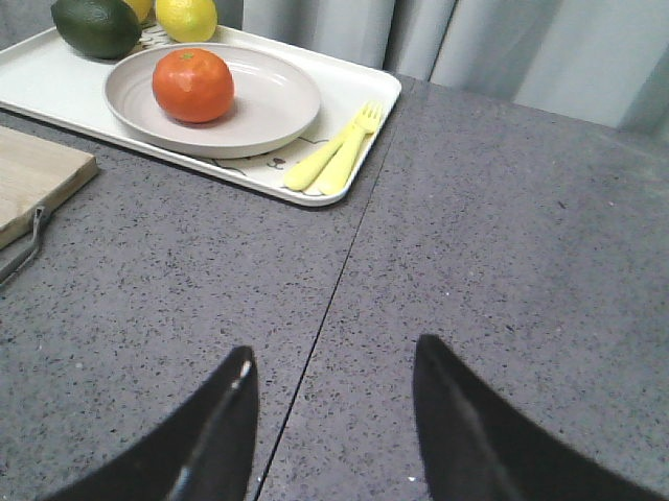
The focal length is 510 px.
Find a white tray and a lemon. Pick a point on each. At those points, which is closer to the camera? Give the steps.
White tray: at (49, 84), depth ≈ 50.0 cm
Lemon: at (186, 20), depth ≈ 56.4 cm
Depths: 50.0 < 56.4
Closer to the camera: white tray
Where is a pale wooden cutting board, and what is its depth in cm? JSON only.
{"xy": [43, 172], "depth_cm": 38.3}
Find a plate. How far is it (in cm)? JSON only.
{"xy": [277, 98], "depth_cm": 54.6}
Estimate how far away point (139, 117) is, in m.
0.48
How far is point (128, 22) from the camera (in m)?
0.53
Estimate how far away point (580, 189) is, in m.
0.50
